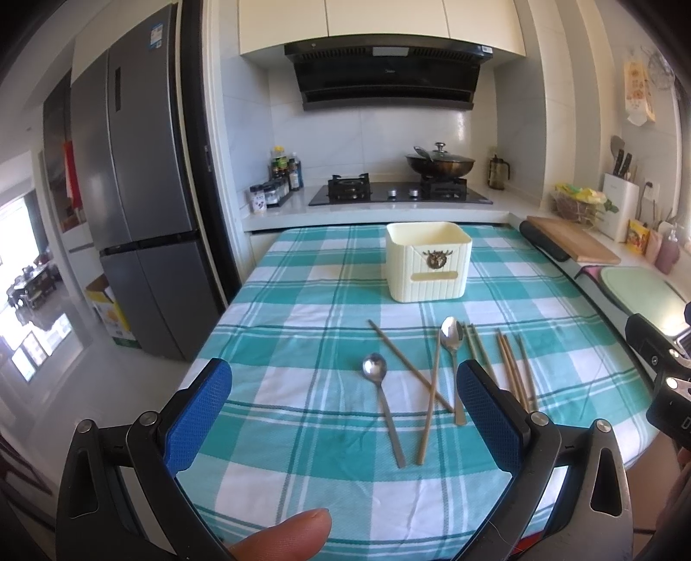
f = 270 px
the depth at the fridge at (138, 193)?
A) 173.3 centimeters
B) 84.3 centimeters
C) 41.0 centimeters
B
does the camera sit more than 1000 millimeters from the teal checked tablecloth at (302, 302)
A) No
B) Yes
A
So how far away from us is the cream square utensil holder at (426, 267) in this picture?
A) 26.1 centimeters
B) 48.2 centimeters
B
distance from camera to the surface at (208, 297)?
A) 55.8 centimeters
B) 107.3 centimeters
B
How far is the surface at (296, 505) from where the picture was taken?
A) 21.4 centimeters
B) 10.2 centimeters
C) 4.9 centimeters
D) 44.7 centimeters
A
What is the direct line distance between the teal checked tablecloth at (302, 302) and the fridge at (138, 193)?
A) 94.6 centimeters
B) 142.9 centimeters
A
